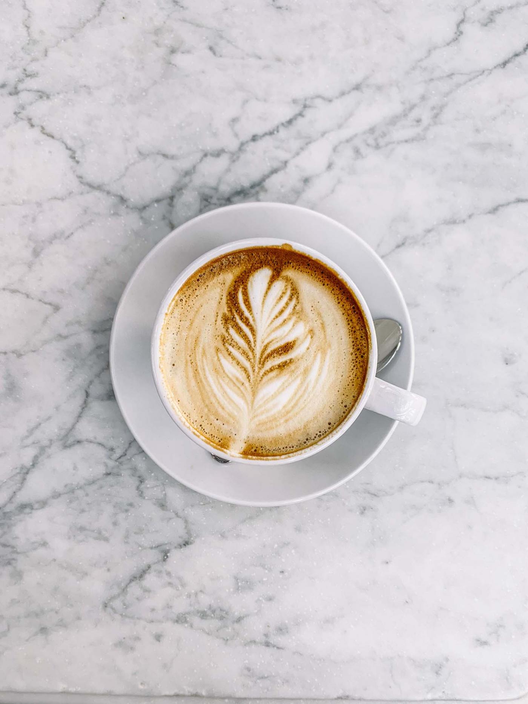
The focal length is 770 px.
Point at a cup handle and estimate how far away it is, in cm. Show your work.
Position in the image: (396, 403)
Endpoints: (370, 392), (422, 413)
Apparent size = √((422 − 370)² + (413 − 392)²) = 56 px
True size ≈ 2.6 cm
Distance = focal length × true size / apparent size = 770 × 2.6 / 56 = 35.8 cm
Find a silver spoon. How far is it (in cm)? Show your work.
Position in the image: (384, 351)
Endpoints: (221, 462), (401, 329)
Apparent size = √((401 − 221)² + (462 − 329)²) = 224 px
True size ≈ 11.1 cm
Distance = focal length × true size / apparent size = 770 × 11.1 / 224 = 38.2 cm
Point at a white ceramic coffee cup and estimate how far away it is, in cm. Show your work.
Position in the image: (368, 398)
Endpoints: (159, 309), (421, 417)
Apparent size = √((421 − 159)² + (417 − 309)²) = 283 px
True size ≈ 13.0 cm
Distance = focal length × true size / apparent size = 770 × 13.0 / 283 = 35.4 cm
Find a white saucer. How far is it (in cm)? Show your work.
Position in the image: (146, 393)
Endpoints: (228, 500), (268, 203)
Apparent size = √((268 − 228)² + (500 − 203)²) = 300 px
True size ≈ 14.8 cm
Distance = focal length × true size / apparent size = 770 × 14.8 / 300 = 38.0 cm
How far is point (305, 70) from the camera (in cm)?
39.9
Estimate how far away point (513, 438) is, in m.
0.42
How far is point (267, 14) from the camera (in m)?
0.40
